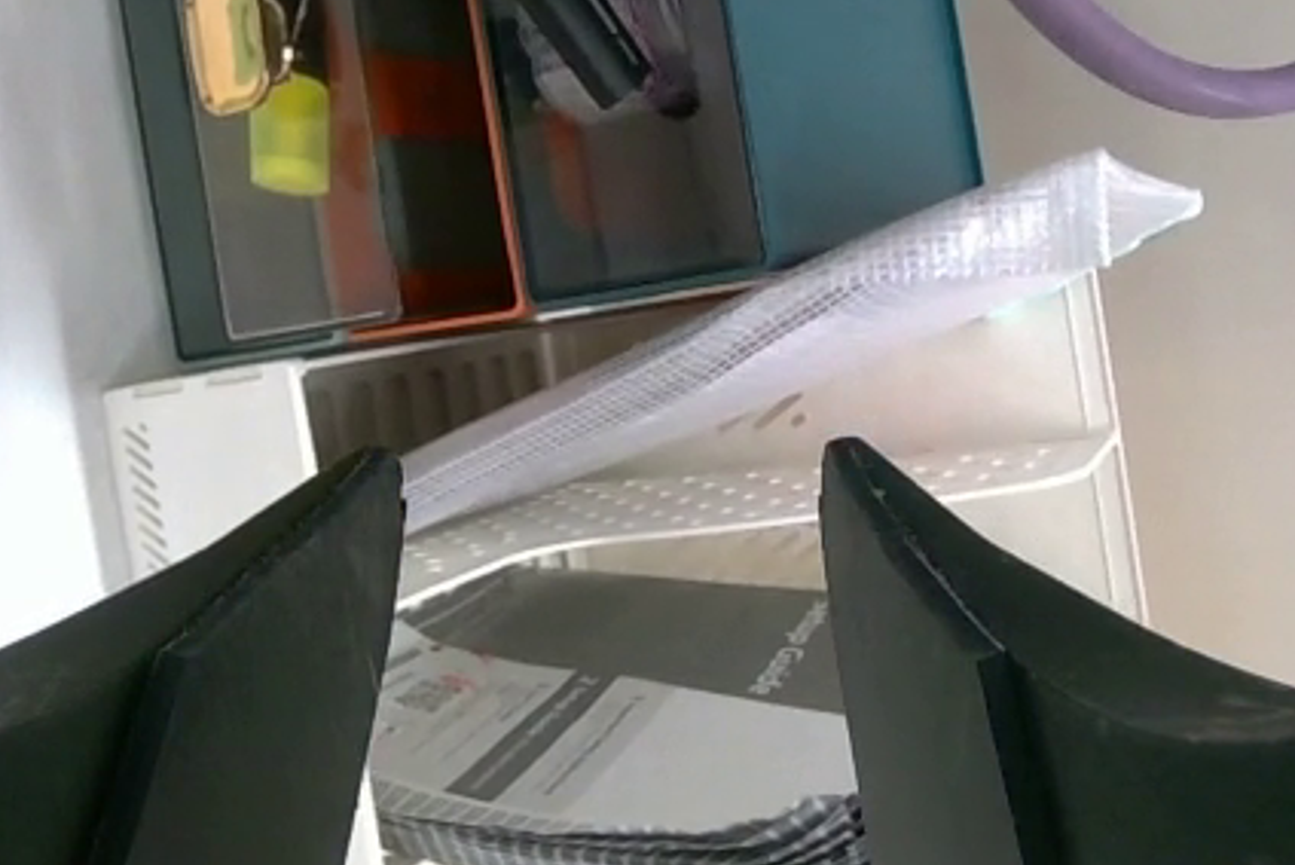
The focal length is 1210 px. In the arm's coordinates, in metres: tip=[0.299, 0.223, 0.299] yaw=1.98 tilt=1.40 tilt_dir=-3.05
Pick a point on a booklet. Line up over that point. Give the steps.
Booklet: at (618, 704)
Where the gripper would land: left of the picture
Offset right in the picture ~ 0.254 m
Offset up in the picture ~ -0.021 m
Picture right, in the arm's axes = (cos(yaw), sin(yaw)) = (cos(1.98), sin(1.98)) = (-0.398, 0.917)
Picture up, in the arm's axes = (-sin(yaw), cos(yaw)) = (-0.917, -0.398)
Move = offset right * picture right + offset up * picture up = 0.254 * (-0.398, 0.917) + (-0.021) * (-0.917, -0.398) = (-0.082, 0.241) m
Target = tip + move = (0.299, 0.223) + (-0.082, 0.241) = (0.217, 0.464) m
Distance to move = sqrt((-0.082)**2 + 0.241**2) = 0.255 m
Already lined up (within 0.02 m)? 0.255 >= 0.02, so no
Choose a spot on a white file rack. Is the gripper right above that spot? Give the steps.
White file rack: at (251, 414)
Where the gripper would land: left of the picture
Offset right in the picture ~ 0.121 m
Offset up in the picture ~ 0.061 m
Picture right, in the arm's axes = (cos(yaw), sin(yaw)) = (cos(1.98), sin(1.98)) = (-0.398, 0.917)
Picture up, in the arm's axes = (-sin(yaw), cos(yaw)) = (-0.917, -0.398)
Move = offset right * picture right + offset up * picture up = 0.121 * (-0.398, 0.917) + 0.061 * (-0.917, -0.398) = (-0.104, 0.087) m
Target = tip + move = (0.299, 0.223) + (-0.104, 0.087) = (0.195, 0.310) m
Distance to move = sqrt((-0.104)**2 + 0.087**2) = 0.136 m
Lined up (within 0.02 m)? 0.136 >= 0.02, so no
